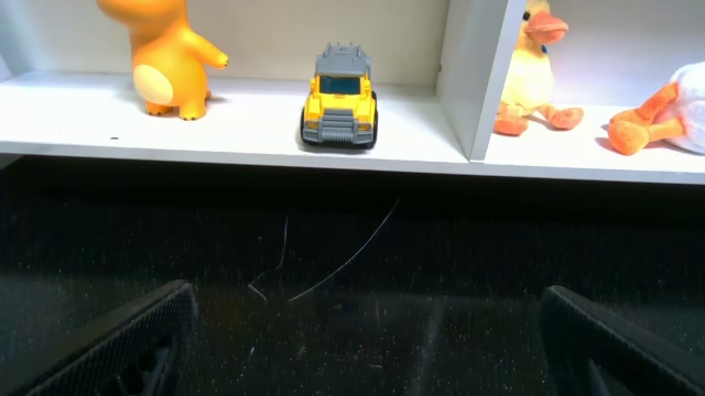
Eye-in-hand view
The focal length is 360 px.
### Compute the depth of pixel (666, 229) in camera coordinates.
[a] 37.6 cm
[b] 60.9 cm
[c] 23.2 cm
a

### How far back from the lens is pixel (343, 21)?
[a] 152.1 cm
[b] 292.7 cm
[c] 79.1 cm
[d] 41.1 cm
d

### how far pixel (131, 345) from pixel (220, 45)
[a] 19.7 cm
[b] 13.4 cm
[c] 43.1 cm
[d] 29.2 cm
c

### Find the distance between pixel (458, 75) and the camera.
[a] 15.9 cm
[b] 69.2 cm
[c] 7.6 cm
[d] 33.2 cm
d

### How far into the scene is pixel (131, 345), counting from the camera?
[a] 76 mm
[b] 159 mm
a

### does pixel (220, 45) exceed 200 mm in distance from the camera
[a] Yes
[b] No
a

